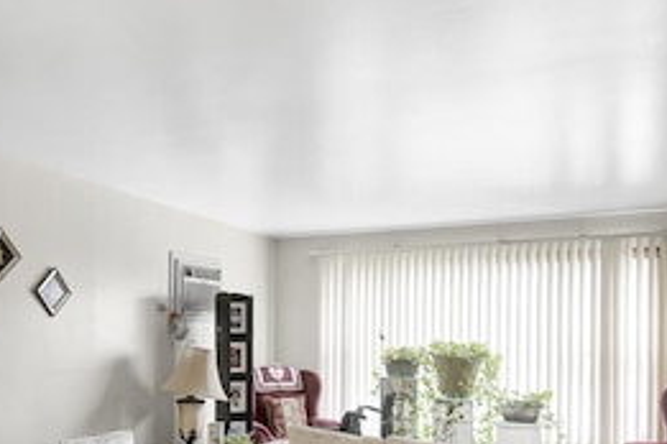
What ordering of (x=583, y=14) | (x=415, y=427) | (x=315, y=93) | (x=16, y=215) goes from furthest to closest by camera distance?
(x=415, y=427) → (x=16, y=215) → (x=315, y=93) → (x=583, y=14)

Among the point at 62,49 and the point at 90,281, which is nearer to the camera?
the point at 62,49

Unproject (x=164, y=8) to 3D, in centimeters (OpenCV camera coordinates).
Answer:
(-55, -65, 215)

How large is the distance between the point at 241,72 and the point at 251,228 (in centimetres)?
380

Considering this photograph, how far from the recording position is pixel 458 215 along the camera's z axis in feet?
19.0

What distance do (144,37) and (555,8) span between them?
133cm

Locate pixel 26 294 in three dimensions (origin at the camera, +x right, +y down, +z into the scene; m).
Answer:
(-1.85, 0.44, 3.66)

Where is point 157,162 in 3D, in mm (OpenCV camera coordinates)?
(-1076, -331, 3884)

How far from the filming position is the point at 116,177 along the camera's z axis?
4.20 meters

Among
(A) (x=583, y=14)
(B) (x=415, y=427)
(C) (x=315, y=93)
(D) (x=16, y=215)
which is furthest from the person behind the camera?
(B) (x=415, y=427)

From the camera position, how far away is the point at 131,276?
15.1ft

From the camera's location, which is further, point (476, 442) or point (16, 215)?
point (476, 442)

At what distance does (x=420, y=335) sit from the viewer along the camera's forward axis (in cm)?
630

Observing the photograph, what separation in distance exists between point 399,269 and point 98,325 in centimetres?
320

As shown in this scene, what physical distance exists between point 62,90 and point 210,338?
10.3ft

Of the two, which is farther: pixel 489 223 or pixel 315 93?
pixel 489 223

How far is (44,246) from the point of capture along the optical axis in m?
3.85

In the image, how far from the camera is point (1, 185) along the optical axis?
3.59 m

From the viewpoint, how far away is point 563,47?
101 inches

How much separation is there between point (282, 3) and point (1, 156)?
2288mm

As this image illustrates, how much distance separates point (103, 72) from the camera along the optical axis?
2601mm

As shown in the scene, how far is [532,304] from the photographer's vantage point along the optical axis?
6.00 m

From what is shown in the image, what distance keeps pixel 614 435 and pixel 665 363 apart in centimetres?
71
